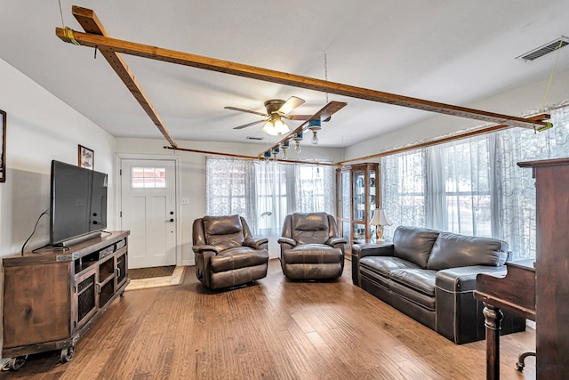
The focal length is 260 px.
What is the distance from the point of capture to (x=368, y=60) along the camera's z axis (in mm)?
2045

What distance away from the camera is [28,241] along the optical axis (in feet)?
7.52

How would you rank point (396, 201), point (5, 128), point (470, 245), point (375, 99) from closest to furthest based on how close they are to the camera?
point (375, 99) < point (5, 128) < point (470, 245) < point (396, 201)

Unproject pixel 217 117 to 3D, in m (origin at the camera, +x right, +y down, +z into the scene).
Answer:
(-0.90, -0.96, 3.51)

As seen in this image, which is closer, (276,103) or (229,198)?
(276,103)

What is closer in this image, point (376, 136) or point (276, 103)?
point (276, 103)

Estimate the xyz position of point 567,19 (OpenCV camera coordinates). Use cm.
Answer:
(171, -103, 158)

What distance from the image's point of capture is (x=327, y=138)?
16.3 feet

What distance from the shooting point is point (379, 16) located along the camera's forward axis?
5.06 ft

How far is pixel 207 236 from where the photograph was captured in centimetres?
414

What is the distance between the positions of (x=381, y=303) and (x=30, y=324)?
327 cm

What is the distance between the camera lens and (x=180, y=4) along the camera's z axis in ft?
4.69

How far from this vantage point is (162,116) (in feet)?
11.2

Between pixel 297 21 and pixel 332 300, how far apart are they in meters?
2.91

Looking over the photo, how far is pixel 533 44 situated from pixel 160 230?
17.4 ft

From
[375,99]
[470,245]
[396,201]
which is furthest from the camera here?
[396,201]

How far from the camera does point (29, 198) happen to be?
2309mm

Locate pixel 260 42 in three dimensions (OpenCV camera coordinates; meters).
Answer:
(-0.16, -1.00, 1.78)

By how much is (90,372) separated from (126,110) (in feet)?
8.80

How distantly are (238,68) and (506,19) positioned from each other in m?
1.66

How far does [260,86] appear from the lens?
2.46m

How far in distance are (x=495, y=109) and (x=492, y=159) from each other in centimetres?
56

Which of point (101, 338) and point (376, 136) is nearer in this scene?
point (101, 338)
